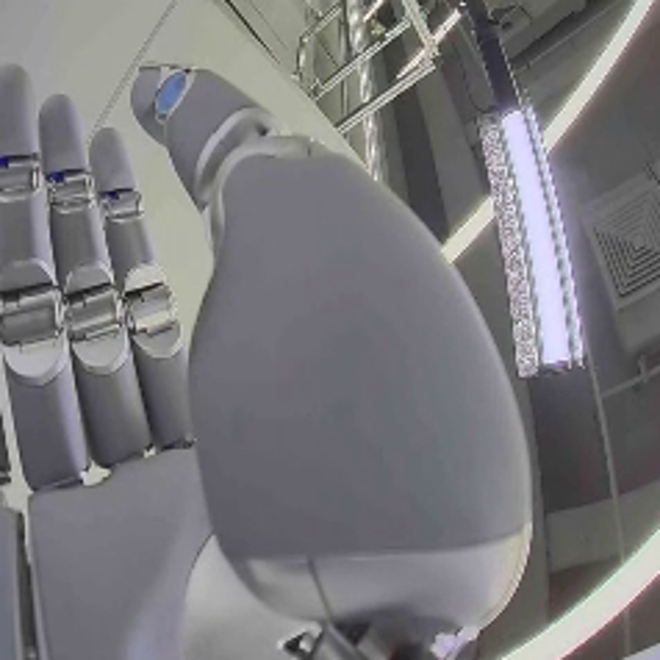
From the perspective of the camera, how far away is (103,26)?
0.897 m

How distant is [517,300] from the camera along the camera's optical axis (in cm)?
62.4

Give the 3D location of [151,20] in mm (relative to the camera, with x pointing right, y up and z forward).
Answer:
(-592, 862, 1015)

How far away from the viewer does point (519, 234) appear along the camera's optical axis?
629 millimetres

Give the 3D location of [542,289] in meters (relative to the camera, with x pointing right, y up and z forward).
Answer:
(0.357, 0.037, 0.602)

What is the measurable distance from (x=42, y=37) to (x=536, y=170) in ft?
4.363

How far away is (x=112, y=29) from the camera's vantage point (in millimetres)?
921

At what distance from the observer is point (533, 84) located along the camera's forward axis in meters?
2.698

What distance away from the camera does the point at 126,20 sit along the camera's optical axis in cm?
94.8

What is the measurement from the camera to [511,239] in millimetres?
637

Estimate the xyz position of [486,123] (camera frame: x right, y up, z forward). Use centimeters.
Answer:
(30.6, 28.4, 64.4)

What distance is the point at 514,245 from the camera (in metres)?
0.634

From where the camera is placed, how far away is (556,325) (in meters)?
0.581
